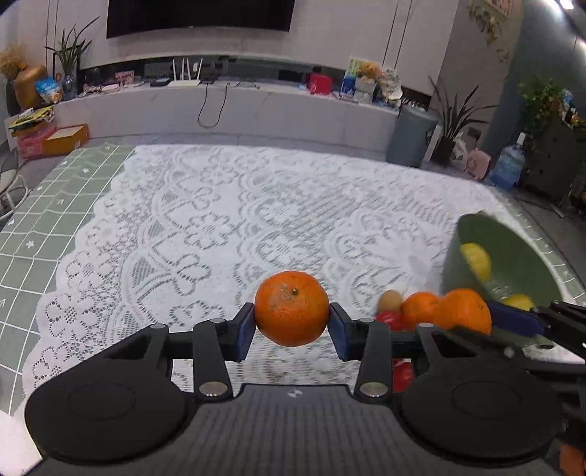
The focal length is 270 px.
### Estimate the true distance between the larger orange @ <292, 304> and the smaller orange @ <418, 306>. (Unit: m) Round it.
0.17 m.

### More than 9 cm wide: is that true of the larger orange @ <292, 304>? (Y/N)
N.

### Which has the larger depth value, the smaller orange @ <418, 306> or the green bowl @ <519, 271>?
The green bowl.

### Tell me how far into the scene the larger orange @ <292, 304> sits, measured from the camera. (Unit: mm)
130 mm.

